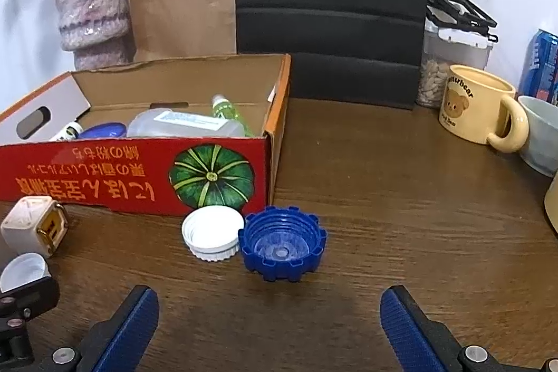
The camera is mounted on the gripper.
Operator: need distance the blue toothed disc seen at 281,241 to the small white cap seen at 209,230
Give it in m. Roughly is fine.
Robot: 0.05 m.
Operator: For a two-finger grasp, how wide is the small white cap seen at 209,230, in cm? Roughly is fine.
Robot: 4 cm.
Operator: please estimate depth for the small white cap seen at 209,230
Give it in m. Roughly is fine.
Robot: 0.21 m.
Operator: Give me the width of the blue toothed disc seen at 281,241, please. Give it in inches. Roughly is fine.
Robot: 2 in.
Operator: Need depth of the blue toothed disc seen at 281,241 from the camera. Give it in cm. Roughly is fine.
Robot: 20 cm.
